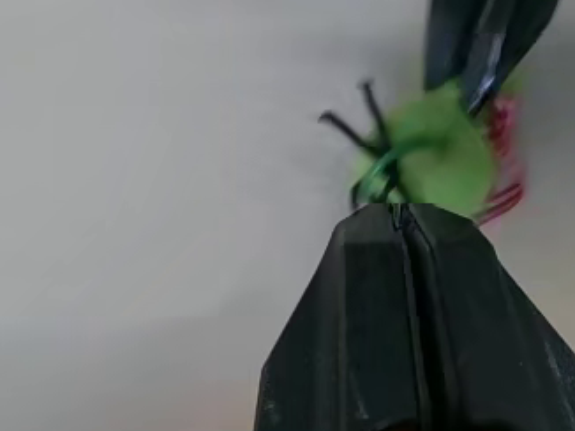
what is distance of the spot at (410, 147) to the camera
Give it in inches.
about 6.8 inches

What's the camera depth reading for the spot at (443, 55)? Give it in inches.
about 7.3 inches

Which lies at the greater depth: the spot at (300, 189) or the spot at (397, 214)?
the spot at (300, 189)

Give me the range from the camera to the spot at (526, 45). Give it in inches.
about 7.1 inches

